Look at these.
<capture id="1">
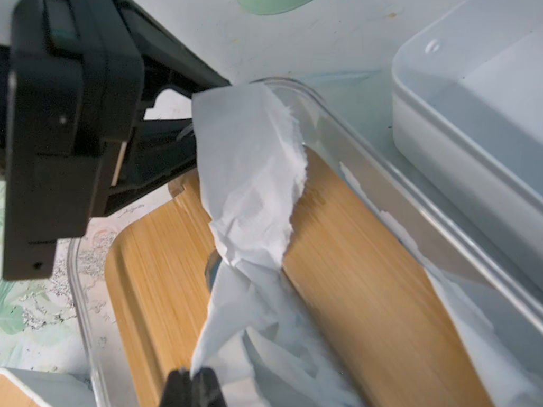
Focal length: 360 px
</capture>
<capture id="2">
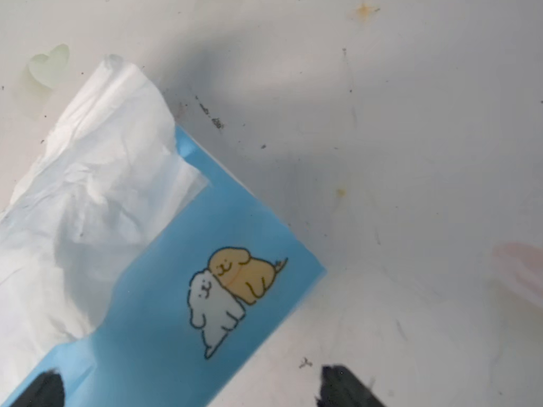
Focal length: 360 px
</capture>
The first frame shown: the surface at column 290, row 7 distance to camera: 0.32 m
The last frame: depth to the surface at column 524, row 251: 0.19 m
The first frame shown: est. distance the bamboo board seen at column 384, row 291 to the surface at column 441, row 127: 0.09 m
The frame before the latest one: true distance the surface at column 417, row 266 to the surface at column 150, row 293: 0.10 m
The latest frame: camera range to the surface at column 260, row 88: 0.21 m
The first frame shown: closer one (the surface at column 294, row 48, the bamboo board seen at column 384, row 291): the bamboo board seen at column 384, row 291
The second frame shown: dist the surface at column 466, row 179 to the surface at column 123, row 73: 0.16 m
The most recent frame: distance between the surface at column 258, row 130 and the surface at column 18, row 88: 0.18 m
